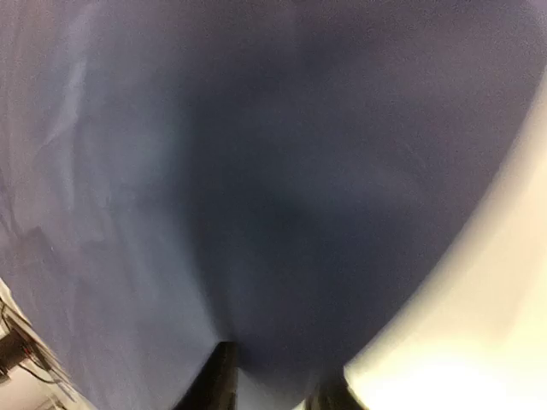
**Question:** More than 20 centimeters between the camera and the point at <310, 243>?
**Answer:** No.

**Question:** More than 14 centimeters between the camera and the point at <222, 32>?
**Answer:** No.

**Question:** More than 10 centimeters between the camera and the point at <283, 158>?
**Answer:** No.

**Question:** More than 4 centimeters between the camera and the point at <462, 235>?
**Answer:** Yes.

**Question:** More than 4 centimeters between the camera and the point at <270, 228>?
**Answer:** Yes.

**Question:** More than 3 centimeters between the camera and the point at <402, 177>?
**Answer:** Yes.

